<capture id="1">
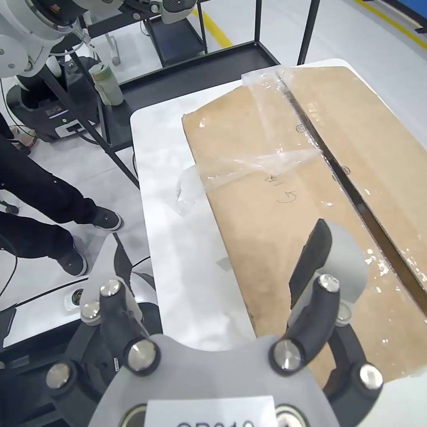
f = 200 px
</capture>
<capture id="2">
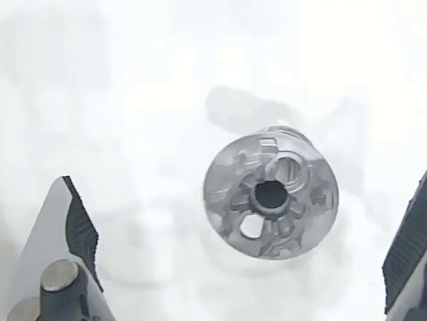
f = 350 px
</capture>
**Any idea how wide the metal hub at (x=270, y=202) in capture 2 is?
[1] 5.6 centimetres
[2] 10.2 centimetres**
1

